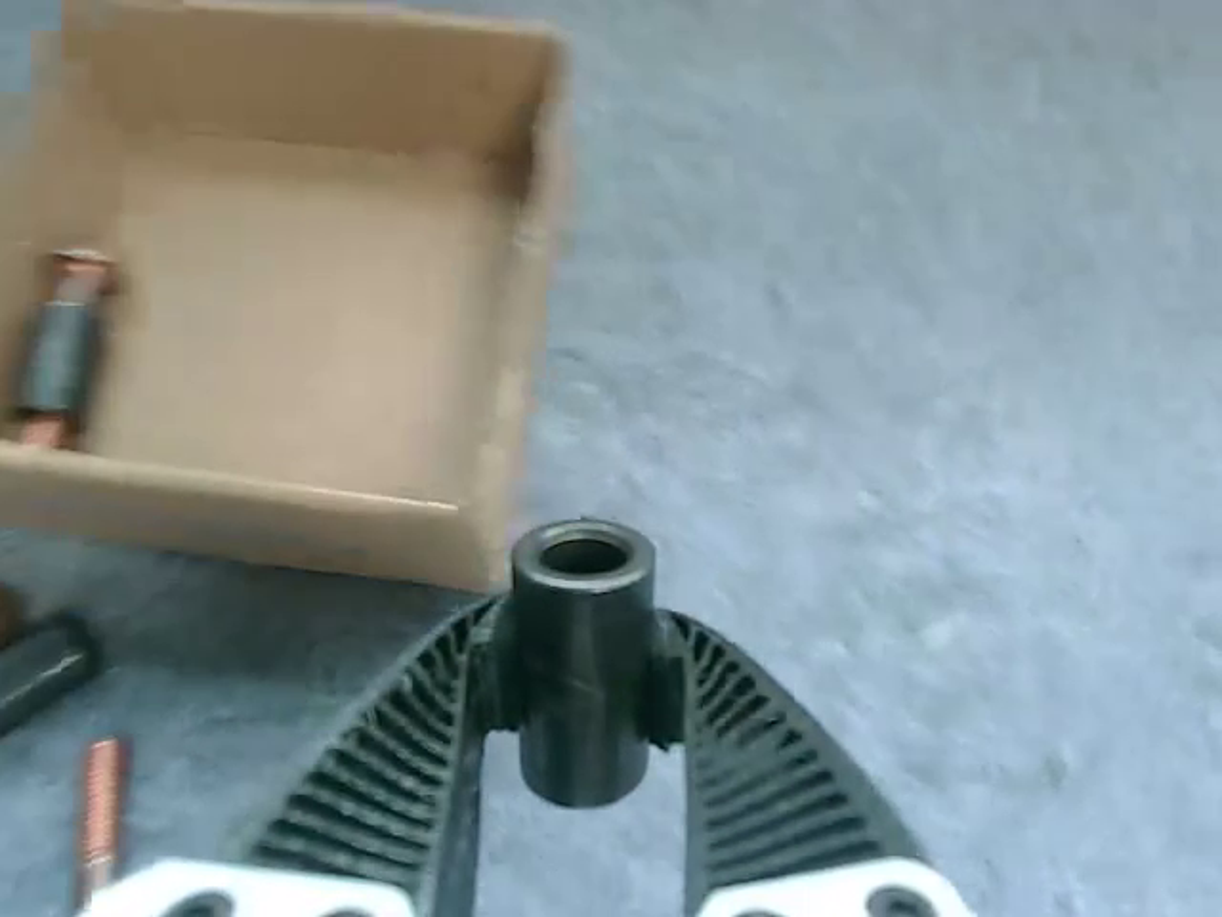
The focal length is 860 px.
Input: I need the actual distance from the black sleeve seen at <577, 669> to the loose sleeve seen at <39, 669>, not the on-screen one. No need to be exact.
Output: 17 cm
